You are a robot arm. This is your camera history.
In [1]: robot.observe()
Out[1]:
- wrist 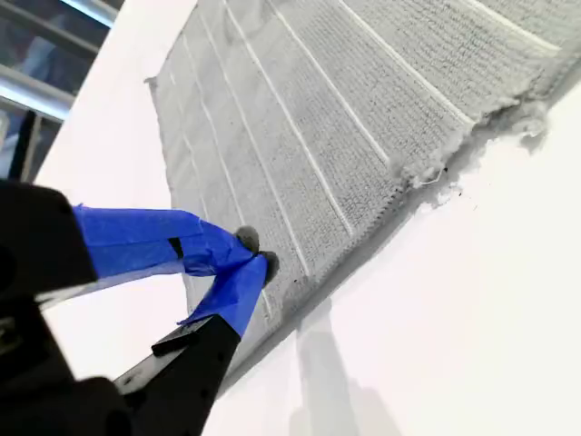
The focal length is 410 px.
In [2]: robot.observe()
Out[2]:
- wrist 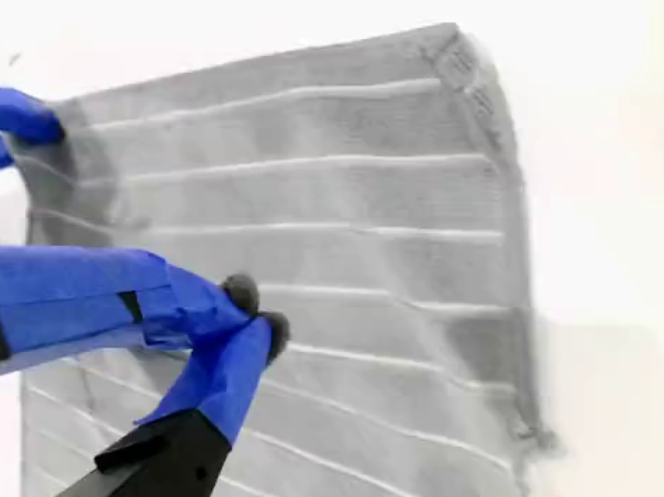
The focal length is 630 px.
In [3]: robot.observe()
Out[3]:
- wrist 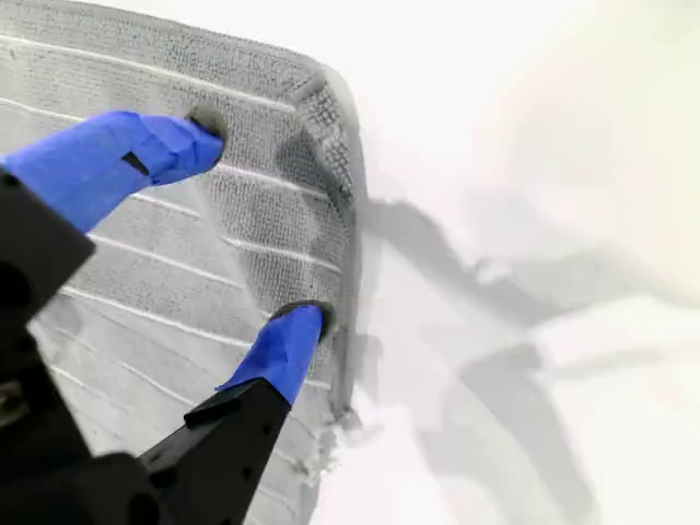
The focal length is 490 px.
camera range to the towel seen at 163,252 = 0.197m
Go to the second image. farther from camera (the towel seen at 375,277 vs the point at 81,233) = the point at 81,233
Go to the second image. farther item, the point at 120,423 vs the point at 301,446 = the point at 120,423
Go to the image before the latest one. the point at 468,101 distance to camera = 0.208m
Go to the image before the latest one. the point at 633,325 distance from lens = 0.187m
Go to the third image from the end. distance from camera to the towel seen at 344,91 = 0.160m
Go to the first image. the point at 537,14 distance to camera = 0.109m
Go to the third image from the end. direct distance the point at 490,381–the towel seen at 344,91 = 0.111m
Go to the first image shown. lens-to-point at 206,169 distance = 0.233m
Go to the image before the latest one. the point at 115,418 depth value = 0.319m
